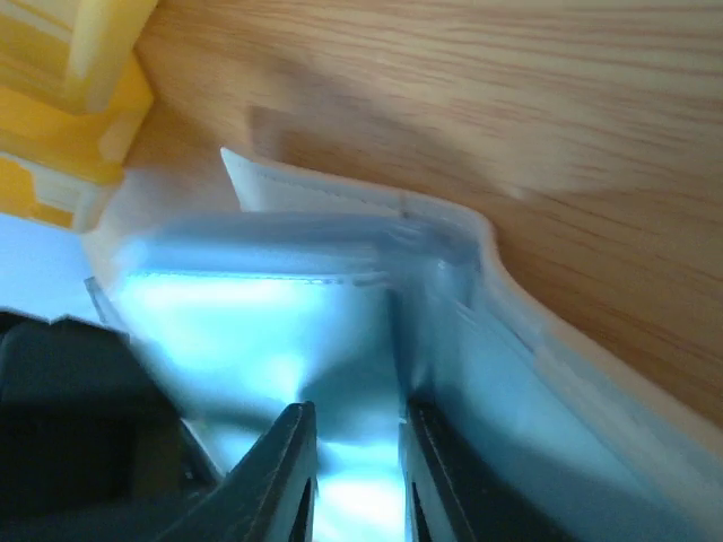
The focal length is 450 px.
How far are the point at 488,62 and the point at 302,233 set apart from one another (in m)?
0.041

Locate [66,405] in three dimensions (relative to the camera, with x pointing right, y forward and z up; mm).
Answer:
(-80, 120, -38)

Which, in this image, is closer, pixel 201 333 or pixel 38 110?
pixel 201 333

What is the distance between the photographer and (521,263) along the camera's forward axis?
0.234 feet

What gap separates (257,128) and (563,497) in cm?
10.7

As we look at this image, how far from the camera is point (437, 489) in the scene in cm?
6.4

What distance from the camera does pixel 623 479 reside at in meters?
0.071

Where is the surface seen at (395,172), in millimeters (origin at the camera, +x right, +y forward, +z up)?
(7, 84, 18)

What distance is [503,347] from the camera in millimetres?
72

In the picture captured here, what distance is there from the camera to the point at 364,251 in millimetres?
74

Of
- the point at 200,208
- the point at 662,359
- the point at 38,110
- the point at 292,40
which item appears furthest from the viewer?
the point at 200,208

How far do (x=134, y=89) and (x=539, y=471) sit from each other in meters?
0.163

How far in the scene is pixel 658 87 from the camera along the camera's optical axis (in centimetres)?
4.9

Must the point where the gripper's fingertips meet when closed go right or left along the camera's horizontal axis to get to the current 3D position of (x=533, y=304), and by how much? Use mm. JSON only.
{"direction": "right", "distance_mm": 27}

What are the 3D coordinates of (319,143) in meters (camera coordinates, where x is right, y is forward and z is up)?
(-0.009, 0.099, 0.028)

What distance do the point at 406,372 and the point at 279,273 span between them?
0.098ft

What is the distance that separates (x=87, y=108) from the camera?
12.4 centimetres

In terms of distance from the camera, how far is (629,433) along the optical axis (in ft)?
0.219

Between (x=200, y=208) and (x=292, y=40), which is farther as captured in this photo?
(x=200, y=208)

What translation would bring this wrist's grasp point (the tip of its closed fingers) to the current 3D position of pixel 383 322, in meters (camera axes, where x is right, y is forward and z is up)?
(0.004, -0.016, 0.024)

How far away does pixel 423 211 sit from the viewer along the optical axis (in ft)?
0.251

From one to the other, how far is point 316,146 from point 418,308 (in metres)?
0.046

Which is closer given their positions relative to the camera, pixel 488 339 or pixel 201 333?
pixel 488 339

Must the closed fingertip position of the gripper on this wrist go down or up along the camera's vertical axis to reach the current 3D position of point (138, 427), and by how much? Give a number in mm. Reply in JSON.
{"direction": "down", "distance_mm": 19}

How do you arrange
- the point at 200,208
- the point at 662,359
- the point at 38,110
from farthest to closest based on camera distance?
the point at 200,208, the point at 38,110, the point at 662,359

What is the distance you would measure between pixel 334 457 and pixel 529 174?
0.243 ft

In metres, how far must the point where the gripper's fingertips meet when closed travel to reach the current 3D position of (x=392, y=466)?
0.012
